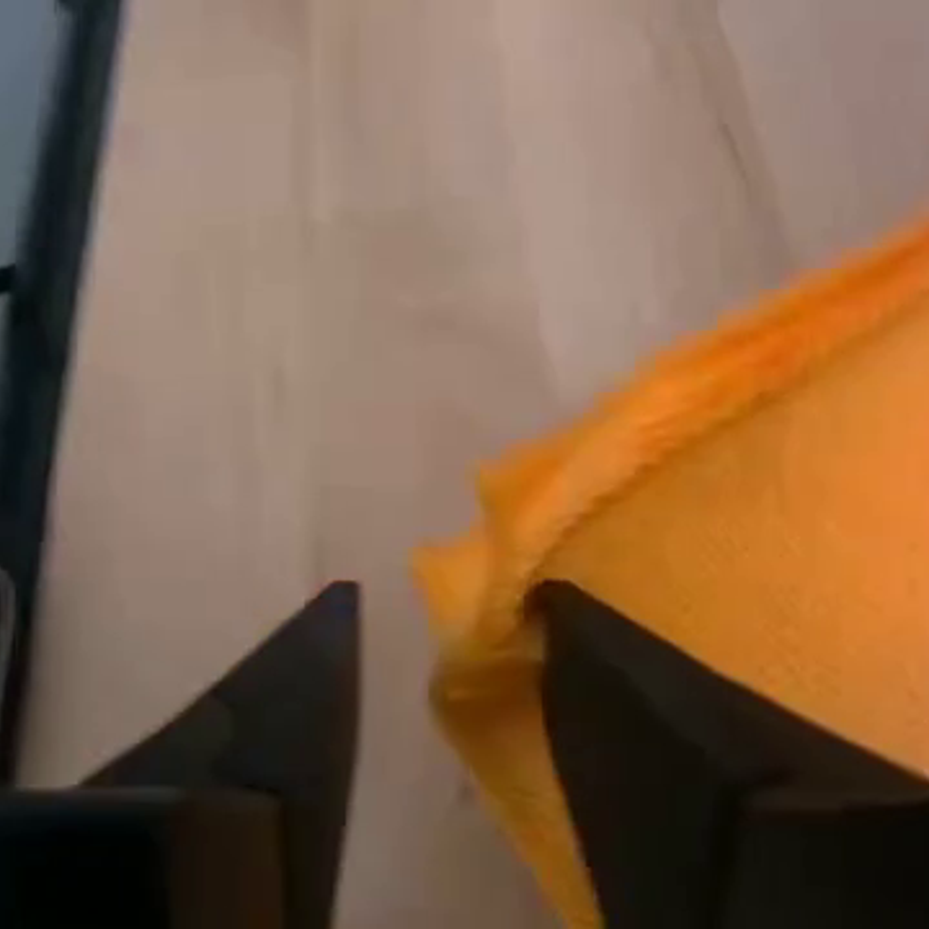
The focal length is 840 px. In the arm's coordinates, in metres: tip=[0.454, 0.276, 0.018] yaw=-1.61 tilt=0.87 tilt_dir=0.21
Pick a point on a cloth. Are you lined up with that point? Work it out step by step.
Cloth: pixel (878, 499)
Going straight down, the gripper lands at: (490, 646)
Error right in the image ≈ 0.058 m
Error up in the image ≈ 0.019 m
Image right, in the arm's axes = (cos(yaw), sin(yaw)) = (cos(-1.61), sin(-1.61)) = (-0.039, -0.999)
Image up, in the arm's axes = (-sin(yaw), cos(yaw)) = (0.999, -0.039)
Move = error right × image right + error up × image up = 0.058 × (-0.039, -0.999) + 0.019 × (0.999, -0.039) = (0.017, -0.059) m
Target = tip + move = (0.454, 0.276) + (0.017, -0.059) = (0.471, 0.217) m
Distance to move = √(0.017² + (-0.059)²) = 0.061 m
Lined up (within 0.02 m)? 0.061 ≥ 0.02, so no
